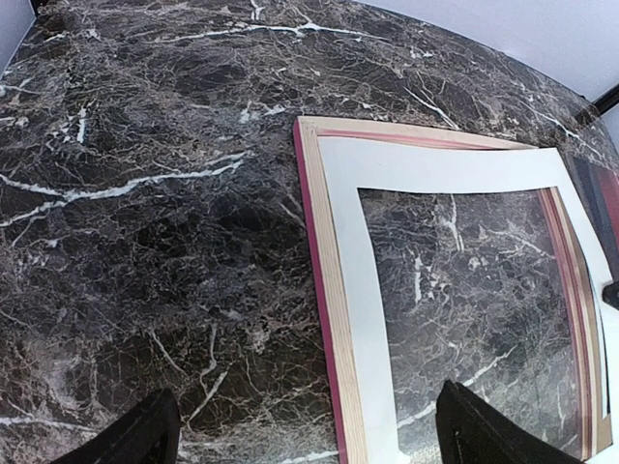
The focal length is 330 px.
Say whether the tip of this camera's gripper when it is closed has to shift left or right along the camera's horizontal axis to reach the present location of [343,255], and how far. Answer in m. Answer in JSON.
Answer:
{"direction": "right", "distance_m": 0.031}

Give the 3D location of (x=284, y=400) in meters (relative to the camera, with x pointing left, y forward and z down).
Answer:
(0.011, 0.210, 0.116)

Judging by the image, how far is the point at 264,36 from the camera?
0.318 meters

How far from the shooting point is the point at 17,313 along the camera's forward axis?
7.07 inches

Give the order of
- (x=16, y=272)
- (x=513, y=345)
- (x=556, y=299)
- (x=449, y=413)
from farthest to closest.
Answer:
1. (x=556, y=299)
2. (x=513, y=345)
3. (x=16, y=272)
4. (x=449, y=413)

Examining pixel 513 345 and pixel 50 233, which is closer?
pixel 50 233

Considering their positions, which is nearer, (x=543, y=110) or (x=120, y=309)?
(x=120, y=309)

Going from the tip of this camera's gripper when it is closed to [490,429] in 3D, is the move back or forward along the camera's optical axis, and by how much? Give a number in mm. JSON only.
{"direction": "back", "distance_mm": 32}

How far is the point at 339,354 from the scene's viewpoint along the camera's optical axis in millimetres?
226

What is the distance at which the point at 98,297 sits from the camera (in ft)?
0.662

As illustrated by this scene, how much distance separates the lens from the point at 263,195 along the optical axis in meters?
0.256

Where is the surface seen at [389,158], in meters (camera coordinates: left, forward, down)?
(-0.081, 0.294, -0.069)

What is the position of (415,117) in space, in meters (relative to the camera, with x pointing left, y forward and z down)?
(-0.123, 0.328, -0.124)

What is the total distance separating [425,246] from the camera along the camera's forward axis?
27.7 centimetres

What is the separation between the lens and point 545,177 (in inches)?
14.31

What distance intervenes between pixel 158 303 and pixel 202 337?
0.039 metres

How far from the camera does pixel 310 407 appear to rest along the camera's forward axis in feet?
0.698

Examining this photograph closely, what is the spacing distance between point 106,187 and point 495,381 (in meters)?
0.377

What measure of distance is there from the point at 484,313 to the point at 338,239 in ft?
0.519

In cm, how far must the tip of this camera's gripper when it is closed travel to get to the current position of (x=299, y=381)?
13.4

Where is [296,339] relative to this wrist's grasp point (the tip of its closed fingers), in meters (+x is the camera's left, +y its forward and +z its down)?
(0.006, 0.134, 0.021)

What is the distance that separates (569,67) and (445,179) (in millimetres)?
547

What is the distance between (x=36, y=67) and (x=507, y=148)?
560 millimetres

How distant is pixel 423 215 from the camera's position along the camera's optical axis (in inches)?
11.33

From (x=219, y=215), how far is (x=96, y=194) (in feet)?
0.332

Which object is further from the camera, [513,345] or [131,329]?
[513,345]

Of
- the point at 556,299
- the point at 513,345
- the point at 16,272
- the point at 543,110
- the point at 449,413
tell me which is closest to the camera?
the point at 449,413
